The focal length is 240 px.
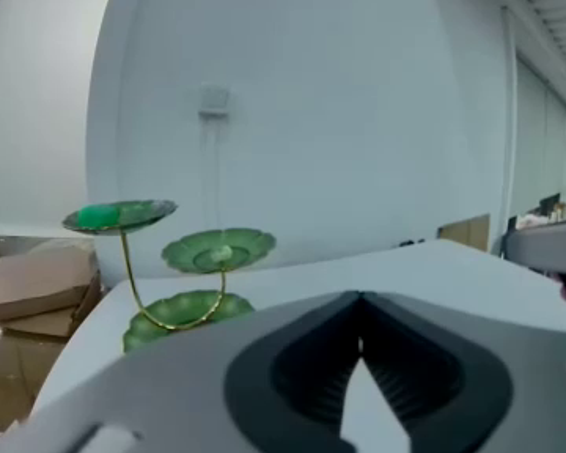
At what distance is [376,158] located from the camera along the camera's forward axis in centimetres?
85.8

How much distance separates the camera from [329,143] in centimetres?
78.7

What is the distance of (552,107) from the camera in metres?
1.71

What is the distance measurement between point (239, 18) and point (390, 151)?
2.462ft

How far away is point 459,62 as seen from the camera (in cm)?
84.1

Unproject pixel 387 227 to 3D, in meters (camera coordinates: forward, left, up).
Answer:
(0.967, -0.447, -0.015)

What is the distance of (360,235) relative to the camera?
934 mm

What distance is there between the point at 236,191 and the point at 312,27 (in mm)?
617

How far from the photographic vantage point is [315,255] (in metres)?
0.90

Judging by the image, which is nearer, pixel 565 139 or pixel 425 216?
pixel 425 216

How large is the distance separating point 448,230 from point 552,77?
3312 millimetres

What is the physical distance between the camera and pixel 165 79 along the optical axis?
23.67 inches

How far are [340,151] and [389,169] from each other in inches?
9.77

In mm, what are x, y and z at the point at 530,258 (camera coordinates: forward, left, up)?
(104, -157, -32)

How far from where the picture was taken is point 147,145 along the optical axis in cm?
64.6

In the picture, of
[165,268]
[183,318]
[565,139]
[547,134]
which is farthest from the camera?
[565,139]

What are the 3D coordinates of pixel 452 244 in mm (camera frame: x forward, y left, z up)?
(794, -656, -100)

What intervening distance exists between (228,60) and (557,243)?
0.82 meters

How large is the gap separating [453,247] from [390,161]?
43.9cm

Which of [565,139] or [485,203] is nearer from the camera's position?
[485,203]

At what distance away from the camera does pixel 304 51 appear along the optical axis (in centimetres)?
66.5

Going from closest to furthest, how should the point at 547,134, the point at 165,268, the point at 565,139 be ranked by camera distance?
the point at 165,268 < the point at 547,134 < the point at 565,139
